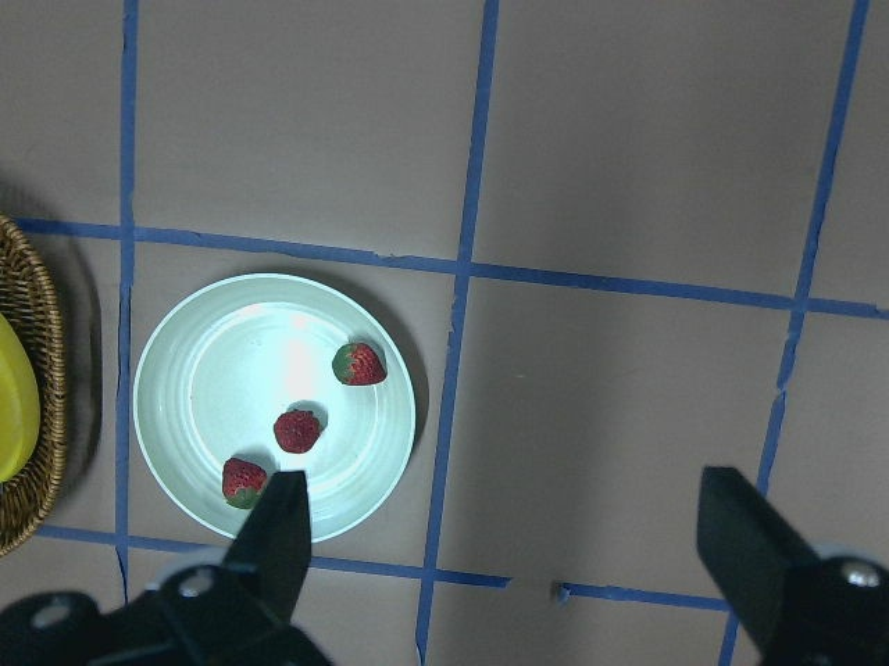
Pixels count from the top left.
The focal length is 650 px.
I need the distance between the fingertips and the plate located at (x=222, y=389).
=> Close to 358 mm.
